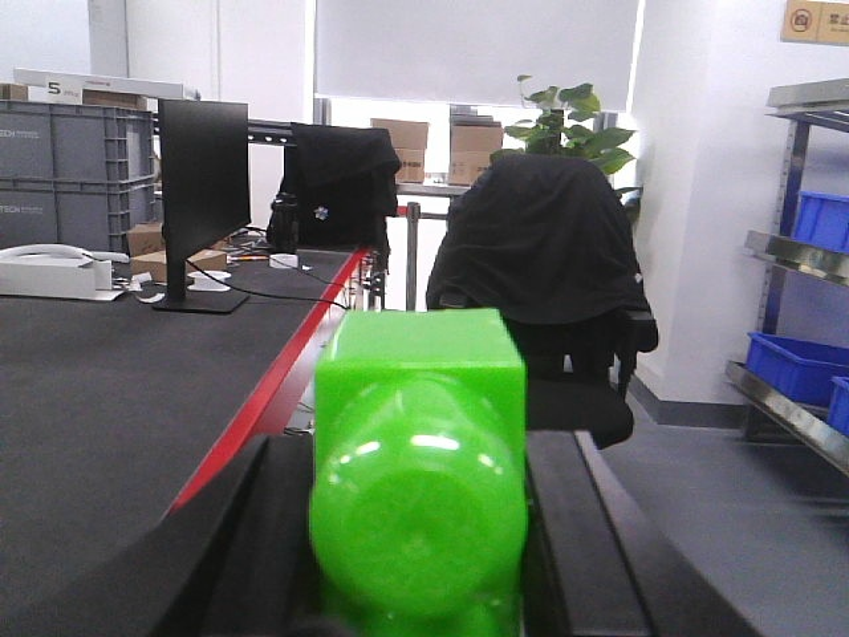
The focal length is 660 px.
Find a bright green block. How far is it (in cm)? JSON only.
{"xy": [419, 511], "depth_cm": 8.0}
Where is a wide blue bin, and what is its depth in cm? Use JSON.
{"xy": [800, 368], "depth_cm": 216.9}
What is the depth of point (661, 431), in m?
2.682
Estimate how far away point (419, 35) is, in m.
3.249
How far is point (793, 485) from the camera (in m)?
2.320
